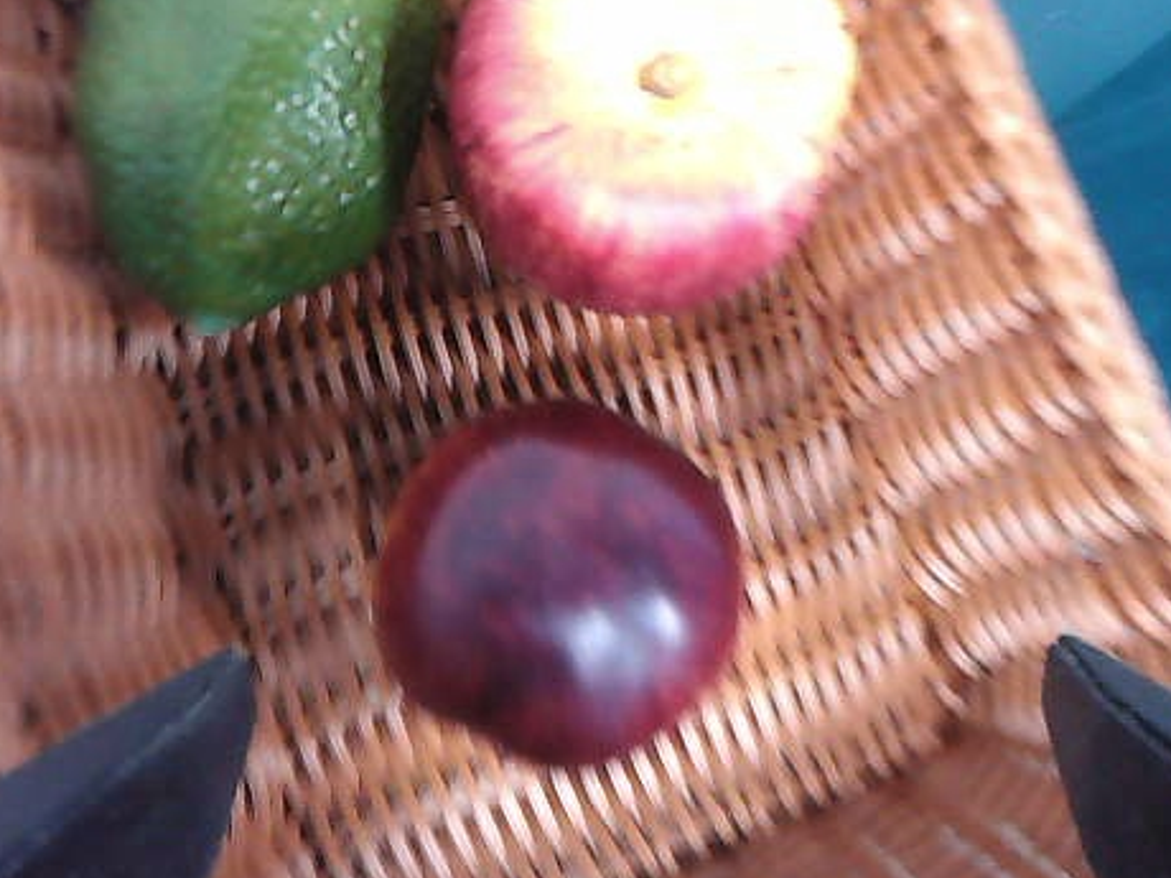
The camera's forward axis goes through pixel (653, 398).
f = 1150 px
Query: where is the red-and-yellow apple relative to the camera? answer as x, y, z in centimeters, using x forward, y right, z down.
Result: (18.4, -0.1, -4.9)
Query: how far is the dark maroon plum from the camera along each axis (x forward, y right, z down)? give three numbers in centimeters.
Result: (17.0, -1.4, 2.7)
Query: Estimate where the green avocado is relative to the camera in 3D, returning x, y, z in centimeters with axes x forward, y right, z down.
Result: (18.6, -6.4, -5.2)
